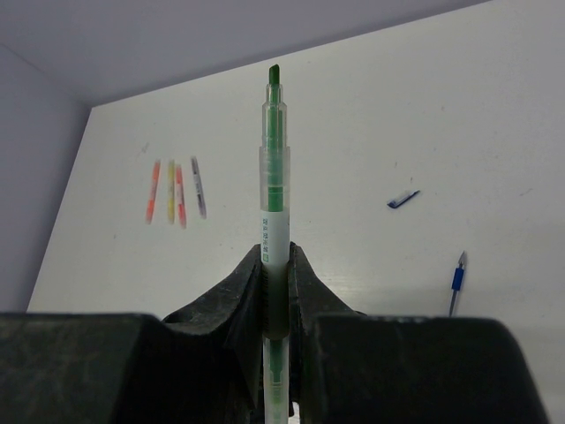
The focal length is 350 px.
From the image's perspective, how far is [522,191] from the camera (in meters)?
0.470

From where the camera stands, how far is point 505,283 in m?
0.440

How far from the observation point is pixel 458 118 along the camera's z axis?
0.541 meters

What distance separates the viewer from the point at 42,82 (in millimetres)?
875

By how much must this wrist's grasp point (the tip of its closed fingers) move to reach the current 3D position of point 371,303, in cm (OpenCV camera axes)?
(12.2, 11.5, 34.6)

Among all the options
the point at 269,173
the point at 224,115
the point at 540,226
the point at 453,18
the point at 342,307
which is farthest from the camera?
the point at 224,115

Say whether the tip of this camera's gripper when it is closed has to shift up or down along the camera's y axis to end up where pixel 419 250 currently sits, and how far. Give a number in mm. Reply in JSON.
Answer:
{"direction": "down", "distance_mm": 39}

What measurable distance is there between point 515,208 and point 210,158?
21.35 inches

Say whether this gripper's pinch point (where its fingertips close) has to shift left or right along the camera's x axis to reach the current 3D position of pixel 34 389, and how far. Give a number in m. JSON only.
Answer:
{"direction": "left", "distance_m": 0.017}

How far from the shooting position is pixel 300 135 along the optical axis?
25.55 inches

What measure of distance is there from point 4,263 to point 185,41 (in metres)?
0.635

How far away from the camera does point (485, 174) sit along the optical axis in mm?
496

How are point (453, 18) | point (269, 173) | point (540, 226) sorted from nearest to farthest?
point (269, 173)
point (540, 226)
point (453, 18)

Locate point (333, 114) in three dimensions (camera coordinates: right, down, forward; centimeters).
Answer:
(8.0, -17.6, 63.7)

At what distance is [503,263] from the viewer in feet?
1.471

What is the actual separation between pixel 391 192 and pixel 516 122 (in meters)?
0.205

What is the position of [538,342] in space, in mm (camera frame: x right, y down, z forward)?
(294, 156, 406)

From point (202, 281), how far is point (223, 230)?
0.097 metres

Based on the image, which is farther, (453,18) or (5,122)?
(5,122)

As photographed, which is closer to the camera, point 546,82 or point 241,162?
point 546,82

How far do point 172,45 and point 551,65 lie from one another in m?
0.707

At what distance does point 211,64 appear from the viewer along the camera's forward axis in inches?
31.37

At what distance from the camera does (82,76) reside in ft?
2.851

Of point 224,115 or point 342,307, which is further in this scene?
point 224,115

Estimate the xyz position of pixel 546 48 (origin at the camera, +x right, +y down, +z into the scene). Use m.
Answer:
(0.394, -0.249, 0.527)

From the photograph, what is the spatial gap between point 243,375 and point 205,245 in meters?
0.600

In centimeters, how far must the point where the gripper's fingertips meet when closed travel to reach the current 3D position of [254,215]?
47.9
